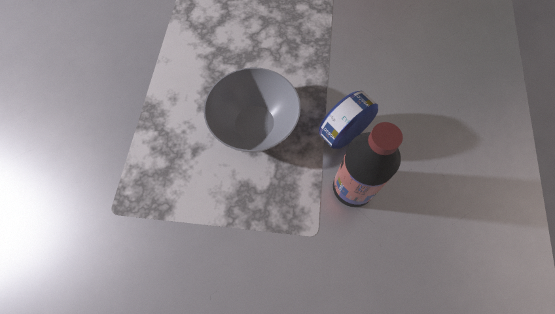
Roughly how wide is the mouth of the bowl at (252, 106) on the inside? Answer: around 0.132 m
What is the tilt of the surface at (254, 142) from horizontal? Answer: around 40°
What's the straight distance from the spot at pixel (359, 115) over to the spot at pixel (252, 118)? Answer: around 0.170 m
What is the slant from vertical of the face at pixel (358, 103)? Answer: around 81°
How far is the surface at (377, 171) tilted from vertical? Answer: around 27°
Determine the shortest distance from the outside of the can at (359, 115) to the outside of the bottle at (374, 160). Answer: around 0.024 m
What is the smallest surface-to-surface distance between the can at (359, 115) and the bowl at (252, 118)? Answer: around 0.031 m
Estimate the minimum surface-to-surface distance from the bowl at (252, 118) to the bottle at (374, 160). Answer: around 0.079 m
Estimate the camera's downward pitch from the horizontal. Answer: around 67°
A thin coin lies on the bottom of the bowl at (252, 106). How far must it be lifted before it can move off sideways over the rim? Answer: around 0.046 m
